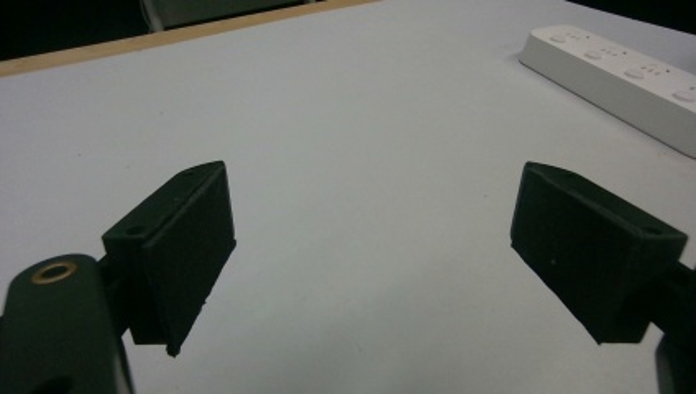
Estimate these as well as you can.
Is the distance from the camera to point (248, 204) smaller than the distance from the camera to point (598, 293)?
no
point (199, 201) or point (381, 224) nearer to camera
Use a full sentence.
Checking point (199, 201) against point (381, 224), the one with less depth is point (199, 201).
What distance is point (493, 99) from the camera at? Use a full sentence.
Point (493, 99) sits 33.3 cm from the camera.
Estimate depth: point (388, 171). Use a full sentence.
Point (388, 171) is at a depth of 25.2 cm.
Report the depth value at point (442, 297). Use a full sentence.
Along the camera's viewing axis, point (442, 297) is 18.0 cm out.
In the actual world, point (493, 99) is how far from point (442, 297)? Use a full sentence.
A string stretched from point (493, 99) to point (442, 297) would measure 22.8 cm.
